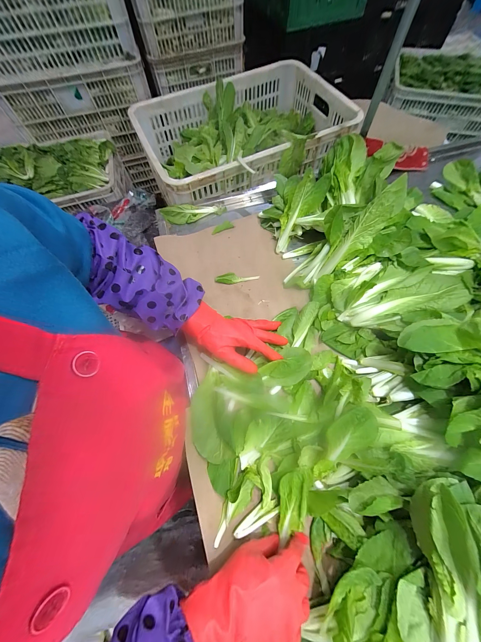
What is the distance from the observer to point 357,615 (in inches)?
10.78

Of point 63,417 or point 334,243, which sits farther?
point 334,243

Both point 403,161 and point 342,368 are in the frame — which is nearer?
point 342,368

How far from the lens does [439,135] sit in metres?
0.92

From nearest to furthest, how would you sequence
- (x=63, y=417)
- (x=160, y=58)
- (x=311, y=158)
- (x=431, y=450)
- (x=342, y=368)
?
1. (x=63, y=417)
2. (x=431, y=450)
3. (x=342, y=368)
4. (x=311, y=158)
5. (x=160, y=58)

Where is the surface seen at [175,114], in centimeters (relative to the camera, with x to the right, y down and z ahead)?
(-21.0, -66.9, 74.9)

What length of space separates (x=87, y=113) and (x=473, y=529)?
151.8 centimetres

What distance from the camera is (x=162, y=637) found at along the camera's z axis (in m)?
0.22

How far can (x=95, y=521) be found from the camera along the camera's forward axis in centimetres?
16.4

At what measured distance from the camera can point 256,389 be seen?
418 millimetres

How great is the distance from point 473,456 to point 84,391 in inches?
17.13

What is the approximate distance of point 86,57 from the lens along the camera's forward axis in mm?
791

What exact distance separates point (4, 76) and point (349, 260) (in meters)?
1.27

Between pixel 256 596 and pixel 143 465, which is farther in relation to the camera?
pixel 256 596

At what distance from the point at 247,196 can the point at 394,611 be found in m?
0.77

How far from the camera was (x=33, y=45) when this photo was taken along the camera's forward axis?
0.74m

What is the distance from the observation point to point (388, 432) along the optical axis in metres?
0.34

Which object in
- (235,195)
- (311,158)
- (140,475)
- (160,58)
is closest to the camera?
(140,475)

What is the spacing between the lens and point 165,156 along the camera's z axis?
0.84m

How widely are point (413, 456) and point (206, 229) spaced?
59.1 cm

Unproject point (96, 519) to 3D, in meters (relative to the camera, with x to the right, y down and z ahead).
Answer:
(-0.103, 0.143, 0.166)

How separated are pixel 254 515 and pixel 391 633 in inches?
6.99

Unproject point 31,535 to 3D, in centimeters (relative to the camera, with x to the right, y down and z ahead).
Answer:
(-11.7, 11.9, 12.9)
